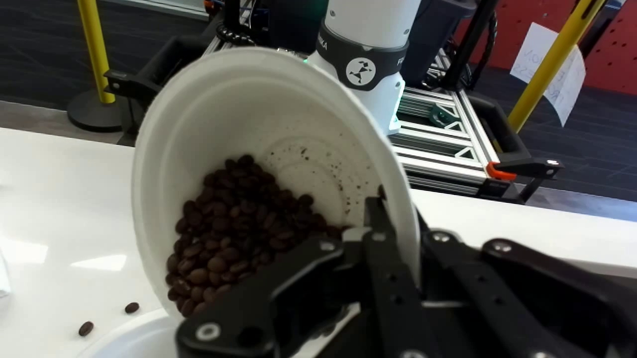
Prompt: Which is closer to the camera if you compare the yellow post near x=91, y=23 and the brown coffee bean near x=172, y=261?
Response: brown coffee bean

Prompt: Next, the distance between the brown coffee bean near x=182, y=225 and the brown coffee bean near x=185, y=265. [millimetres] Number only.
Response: 24

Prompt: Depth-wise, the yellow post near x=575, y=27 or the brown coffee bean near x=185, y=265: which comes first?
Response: brown coffee bean

